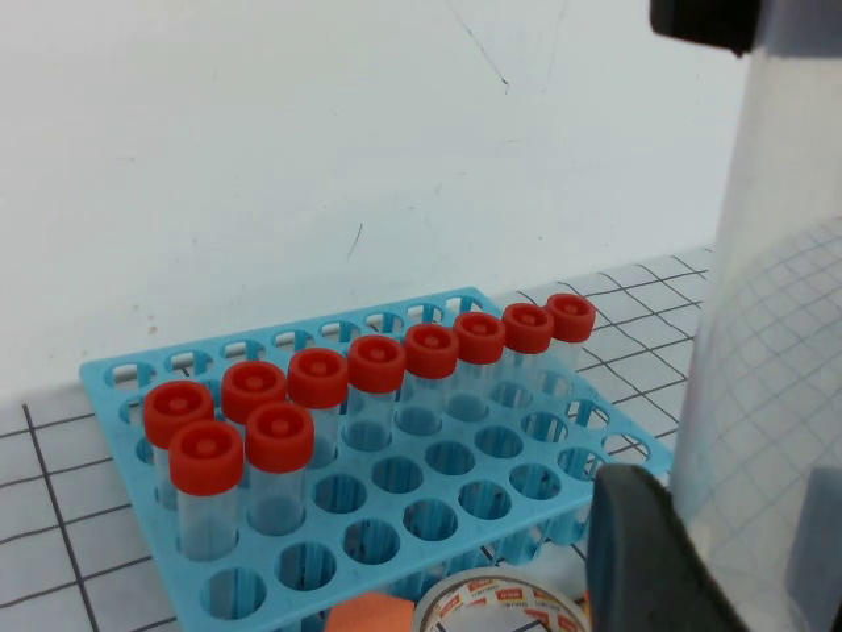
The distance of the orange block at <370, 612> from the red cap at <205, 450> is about 10.3 cm.
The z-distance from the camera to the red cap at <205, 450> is 32.9 cm.
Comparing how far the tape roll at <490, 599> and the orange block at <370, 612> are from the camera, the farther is the tape roll.
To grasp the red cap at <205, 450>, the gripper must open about 2.8 cm.
